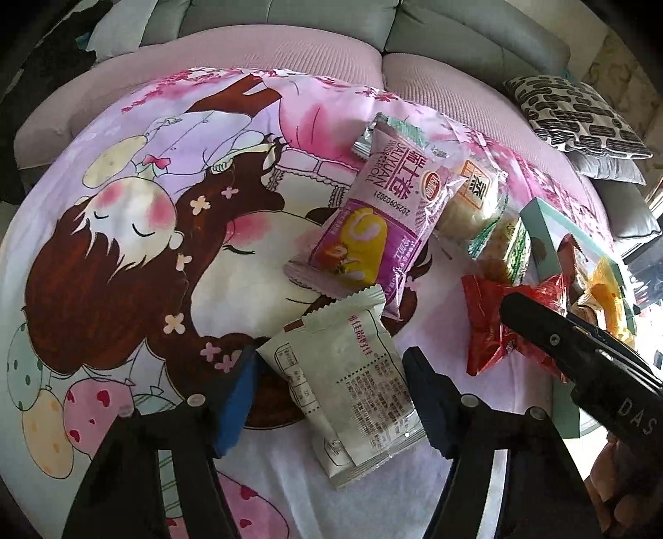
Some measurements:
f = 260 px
Estimate depth: the point at 319,66.
12.5 inches
distance from the point at 161,278 to the point at 140,234?
1.5 inches
Pick the nearer of the point at 257,365 and the point at 140,234.
the point at 257,365
When you look at this picture and think about how far things are from the camera, which would you say is nearer, the point at 161,278 or the point at 470,126?
the point at 161,278
